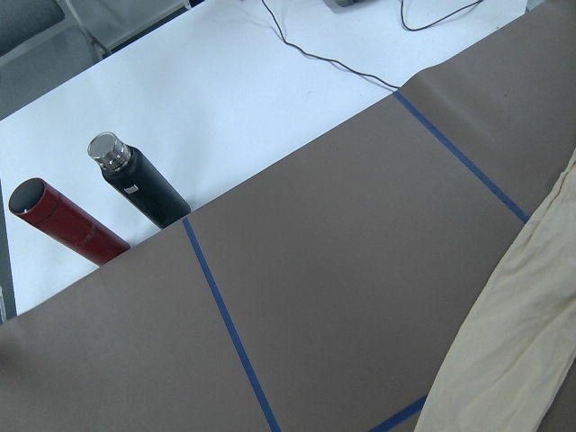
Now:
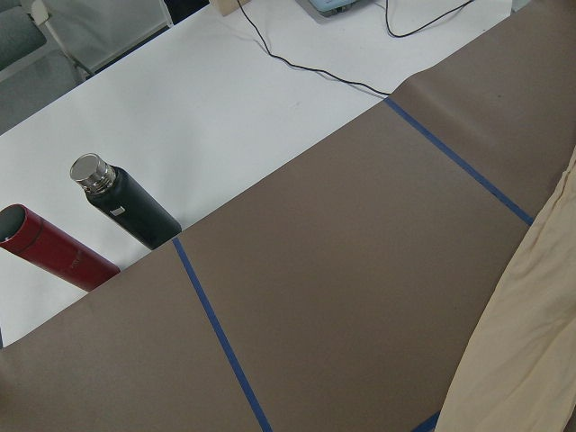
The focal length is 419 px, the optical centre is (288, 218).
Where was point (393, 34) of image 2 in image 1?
[407, 27]
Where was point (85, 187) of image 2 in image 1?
[101, 164]
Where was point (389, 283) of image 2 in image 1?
[386, 272]
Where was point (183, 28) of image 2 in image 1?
[201, 11]
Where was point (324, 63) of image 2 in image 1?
[337, 53]
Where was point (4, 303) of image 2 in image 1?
[20, 273]
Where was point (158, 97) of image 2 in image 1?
[173, 80]
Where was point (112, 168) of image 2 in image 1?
[128, 148]
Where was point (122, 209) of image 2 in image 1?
[136, 187]
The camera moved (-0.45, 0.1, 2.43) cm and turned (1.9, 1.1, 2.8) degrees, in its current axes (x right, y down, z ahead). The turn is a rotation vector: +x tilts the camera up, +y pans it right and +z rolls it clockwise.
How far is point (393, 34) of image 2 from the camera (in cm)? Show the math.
Same point in image 1: (407, 27)
Lens distortion: small
Without the rotation = (407, 27) rotated by (-1.9, -1.1, -2.8) degrees = (388, 39)
Shift in x = 388 − 393 = -5 px, too small to triangulate
Estimated depth ≈ 88.9 cm
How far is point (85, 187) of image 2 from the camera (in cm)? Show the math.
Same point in image 1: (101, 164)
Lens distortion: small
Without the rotation = (101, 164) rotated by (-1.9, -1.1, -2.8) degrees = (90, 187)
Shift in x = 90 − 85 = 5 px, too small to triangulate
Estimated depth ≈ 60.5 cm
